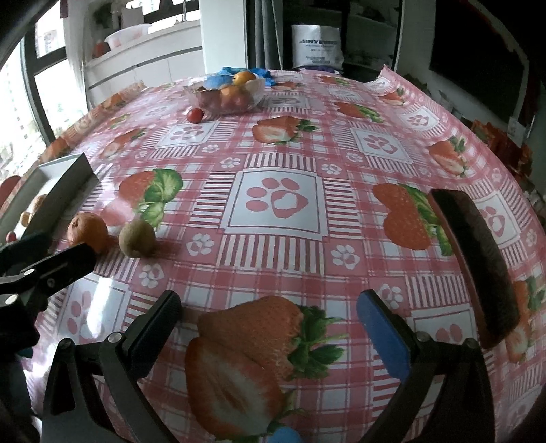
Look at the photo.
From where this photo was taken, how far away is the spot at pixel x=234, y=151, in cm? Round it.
~21 cm
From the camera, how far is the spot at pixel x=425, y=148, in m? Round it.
~0.23 m
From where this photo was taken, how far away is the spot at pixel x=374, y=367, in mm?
~87 mm
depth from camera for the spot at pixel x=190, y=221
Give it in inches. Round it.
~6 in
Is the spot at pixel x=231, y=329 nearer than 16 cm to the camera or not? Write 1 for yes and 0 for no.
1
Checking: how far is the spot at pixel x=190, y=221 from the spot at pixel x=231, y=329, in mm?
~86 mm
